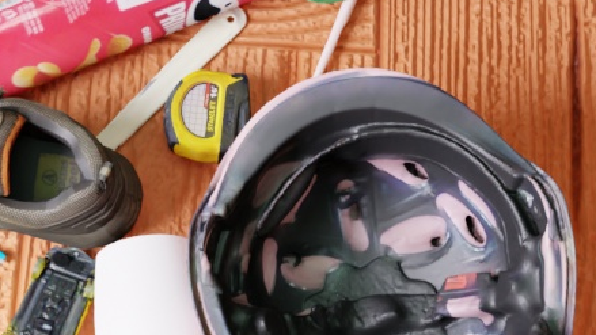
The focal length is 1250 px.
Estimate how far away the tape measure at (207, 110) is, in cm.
89.8
